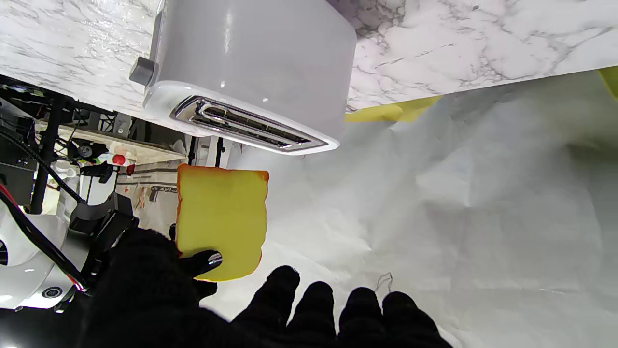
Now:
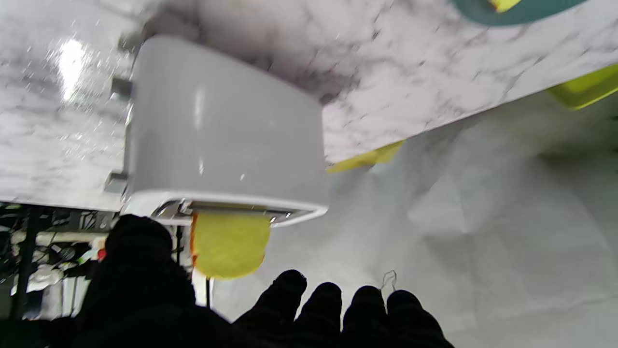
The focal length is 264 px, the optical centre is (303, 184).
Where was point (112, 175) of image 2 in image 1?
[138, 60]
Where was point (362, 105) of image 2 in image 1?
[399, 47]
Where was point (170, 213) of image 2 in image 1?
[188, 115]
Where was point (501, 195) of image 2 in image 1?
[514, 177]
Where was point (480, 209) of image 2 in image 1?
[488, 187]
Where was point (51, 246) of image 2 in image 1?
[71, 141]
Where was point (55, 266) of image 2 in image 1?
[73, 161]
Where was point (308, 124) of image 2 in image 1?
[338, 53]
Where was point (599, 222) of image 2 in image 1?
[602, 222]
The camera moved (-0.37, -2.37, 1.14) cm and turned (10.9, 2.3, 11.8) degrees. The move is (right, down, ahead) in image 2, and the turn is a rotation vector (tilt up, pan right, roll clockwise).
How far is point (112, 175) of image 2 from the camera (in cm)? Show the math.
Same point in image 1: (138, 60)
Lens distortion: small
Without the rotation = (138, 60) rotated by (-10.9, -2.3, -11.8) degrees = (116, 149)
Disparity in y = 149 - 175 = -26 px
Pixels from centre = 149 - 184 = -35 px
Depth = (focal length · move down - pixels from centre · move ahead) / disparity = (264 · (-2.37) - (-35) · 1.14) / (-26) = (-625.68 - (-39.9)) / (-26) = -585.78 / (-26) = 22.5 cm
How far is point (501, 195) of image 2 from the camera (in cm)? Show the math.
Same point in image 1: (514, 177)
Lens distortion: small
Without the rotation = (514, 177) rotated by (-10.9, -2.3, -11.8) degrees = (496, 186)
Disparity in y = 186 - 195 = -9 px, too small to triangulate
Depth ≈ 65.8 cm
